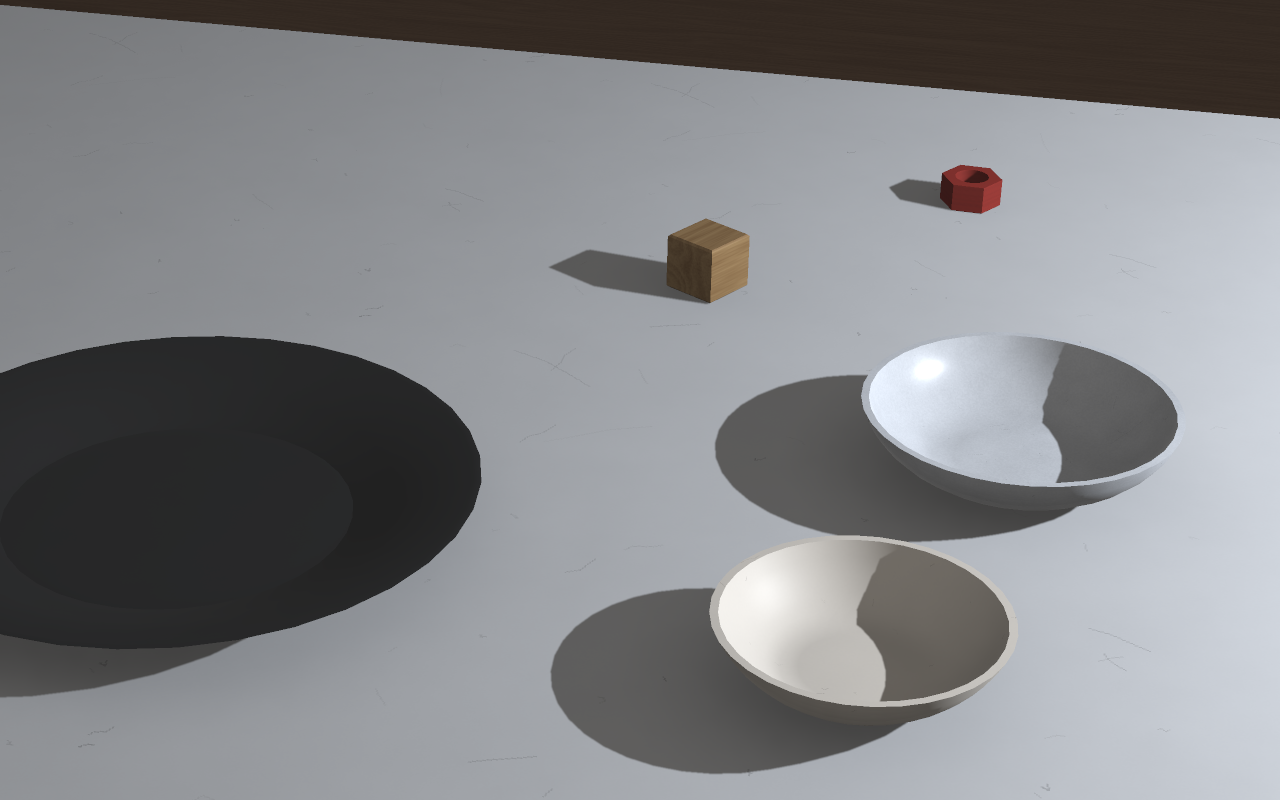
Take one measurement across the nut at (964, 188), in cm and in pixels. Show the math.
Physical size ≈ 2.8 cm
Endpoints: (941, 186), (1000, 192)
Size in pixels = √((1000 − 941)² + (192 − 186)²) = 59 px
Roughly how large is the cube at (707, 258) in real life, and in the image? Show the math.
Physical size ≈ 3.8 cm
Endpoints: (705, 301), (709, 220)
Size in pixels = √((709 − 705)² + (301 − 220)²) = 81 px
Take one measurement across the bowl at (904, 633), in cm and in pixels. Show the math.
Physical size ≈ 10.3 cm
Endpoints: (710, 618), (1015, 643)
Size in pixels = √((1015 − 710)² + (643 − 618)²) = 306 px
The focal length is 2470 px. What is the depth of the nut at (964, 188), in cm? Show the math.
Depth = focal length × physical size / size in pixels = 2470 × 2.8 / 59 = 117.2 cm
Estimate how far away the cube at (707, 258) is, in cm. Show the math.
Depth = focal length × physical size / size in pixels = 2470 × 3.8 / 81 = 115.9 cm
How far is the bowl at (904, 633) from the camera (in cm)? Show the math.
Depth = focal length × physical size / size in pixels = 2470 × 10.3 / 306 = 83.1 cm
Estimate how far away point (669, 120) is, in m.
1.294
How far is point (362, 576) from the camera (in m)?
0.874
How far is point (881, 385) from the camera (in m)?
0.990
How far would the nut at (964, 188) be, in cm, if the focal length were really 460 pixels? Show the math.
Depth = focal length × physical size / size in pixels = 460 × 2.8 / 59 = 21.8 cm
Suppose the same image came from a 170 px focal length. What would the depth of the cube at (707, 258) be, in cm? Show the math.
Depth = focal length × physical size / size in pixels = 170 × 3.8 / 81 = 8.0 cm
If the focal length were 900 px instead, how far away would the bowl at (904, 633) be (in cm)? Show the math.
Depth = focal length × physical size / size in pixels = 900 × 10.3 / 306 = 30.3 cm
